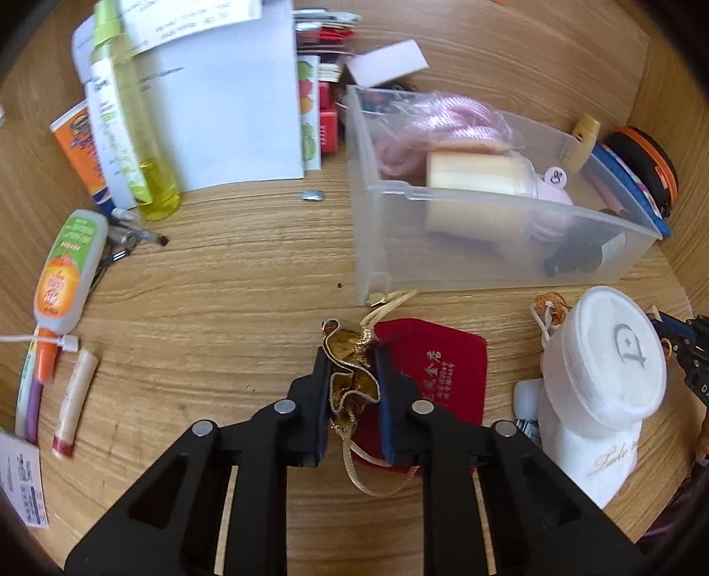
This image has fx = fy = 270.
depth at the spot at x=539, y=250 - 13 centimeters
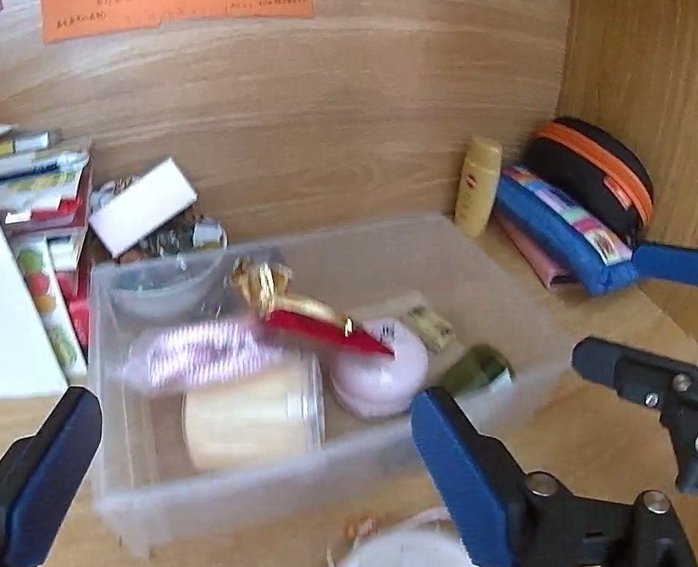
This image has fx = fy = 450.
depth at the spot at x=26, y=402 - 24 centimeters
